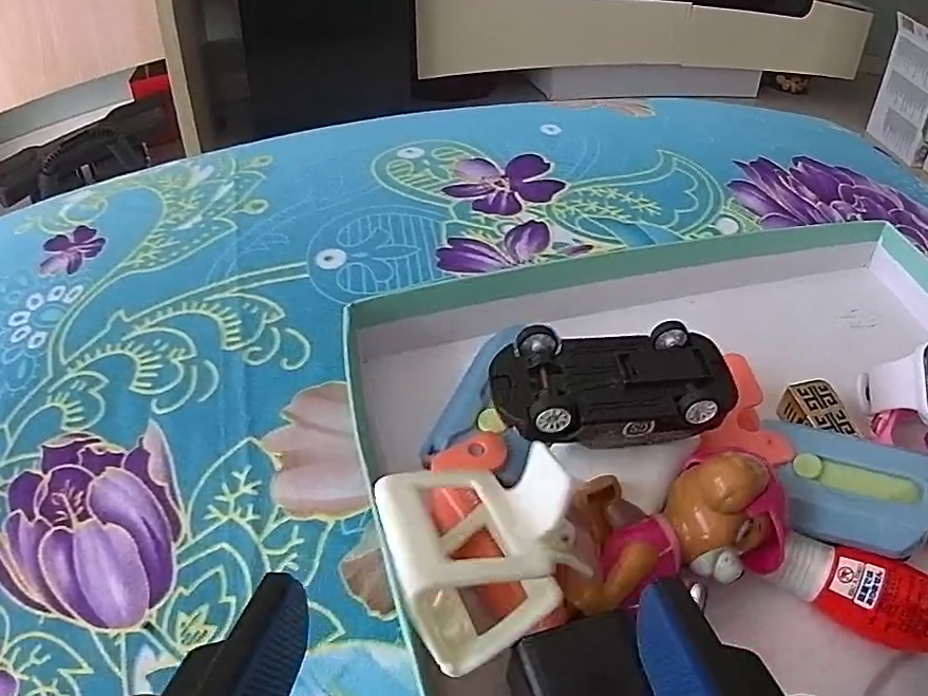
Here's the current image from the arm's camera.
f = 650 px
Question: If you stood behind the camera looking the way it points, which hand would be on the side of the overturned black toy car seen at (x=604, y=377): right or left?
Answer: right

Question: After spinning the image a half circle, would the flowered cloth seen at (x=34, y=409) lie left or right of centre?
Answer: right

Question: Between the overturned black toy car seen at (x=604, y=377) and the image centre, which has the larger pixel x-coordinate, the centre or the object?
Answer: the object

